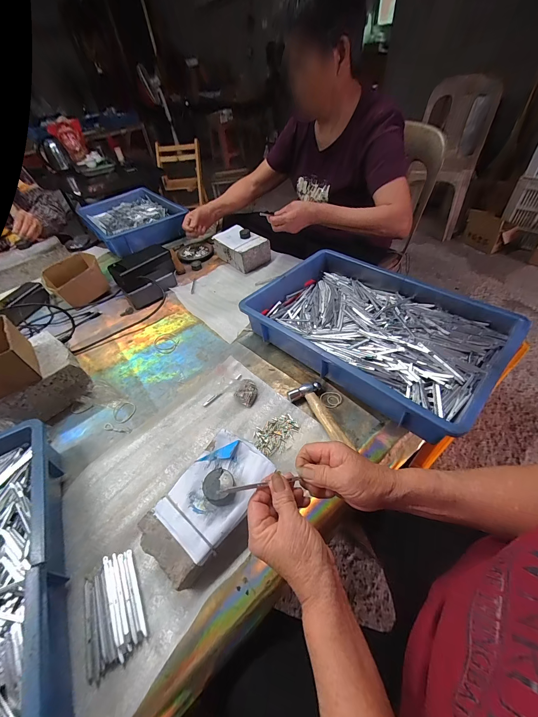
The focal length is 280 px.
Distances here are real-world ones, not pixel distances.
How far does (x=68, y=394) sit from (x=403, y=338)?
23.77 inches

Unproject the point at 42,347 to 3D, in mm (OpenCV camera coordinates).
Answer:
(-412, -20, 507)

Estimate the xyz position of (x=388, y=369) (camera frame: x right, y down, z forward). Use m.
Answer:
(0.196, 0.018, 0.457)

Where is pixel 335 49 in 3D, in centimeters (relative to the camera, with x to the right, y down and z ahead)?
(13.5, -62.3, 56.3)

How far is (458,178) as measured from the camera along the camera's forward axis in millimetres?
1435

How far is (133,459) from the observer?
41.8 cm

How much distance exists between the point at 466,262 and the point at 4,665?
1.994 m

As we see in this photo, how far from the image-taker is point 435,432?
37.3cm

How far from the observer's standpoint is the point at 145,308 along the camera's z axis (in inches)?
27.23

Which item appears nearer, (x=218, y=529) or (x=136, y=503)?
(x=218, y=529)

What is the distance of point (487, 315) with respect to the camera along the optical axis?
49.0cm

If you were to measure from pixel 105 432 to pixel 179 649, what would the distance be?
314mm

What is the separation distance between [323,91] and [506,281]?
1.282 m

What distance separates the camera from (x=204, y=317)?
0.636 m

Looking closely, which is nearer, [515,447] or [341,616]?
[341,616]

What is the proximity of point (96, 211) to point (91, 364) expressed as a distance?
0.766m

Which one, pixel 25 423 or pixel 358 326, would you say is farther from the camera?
pixel 358 326

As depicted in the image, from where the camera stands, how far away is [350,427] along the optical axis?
1.458 ft

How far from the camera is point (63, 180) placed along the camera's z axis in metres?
1.767

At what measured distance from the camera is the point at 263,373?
1.756 feet

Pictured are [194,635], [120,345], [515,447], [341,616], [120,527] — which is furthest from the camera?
[515,447]

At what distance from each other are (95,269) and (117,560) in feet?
2.087

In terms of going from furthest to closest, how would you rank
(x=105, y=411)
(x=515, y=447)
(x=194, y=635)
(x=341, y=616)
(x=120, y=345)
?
(x=515, y=447) → (x=120, y=345) → (x=105, y=411) → (x=194, y=635) → (x=341, y=616)
